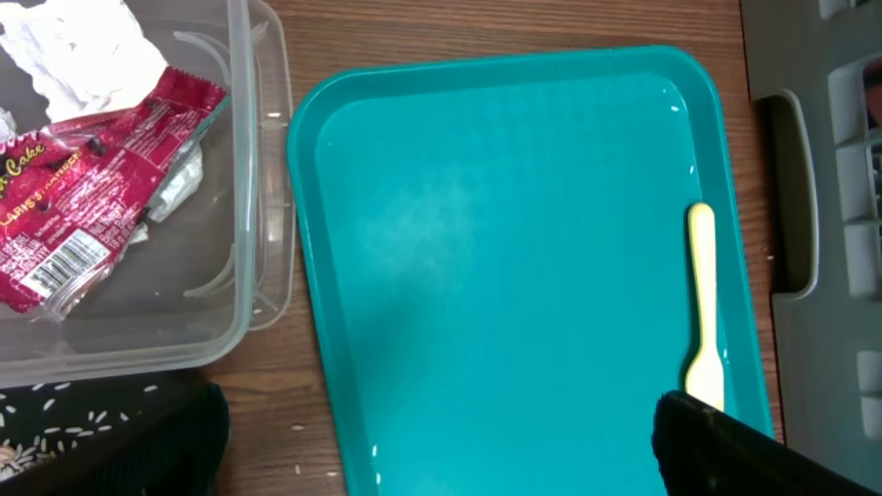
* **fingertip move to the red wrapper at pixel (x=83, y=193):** Left 16.3 centimetres / up 0.6 centimetres / forward 12.1 centimetres.
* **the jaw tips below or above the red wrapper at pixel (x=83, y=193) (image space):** Below.
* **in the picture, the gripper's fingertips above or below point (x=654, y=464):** Above.
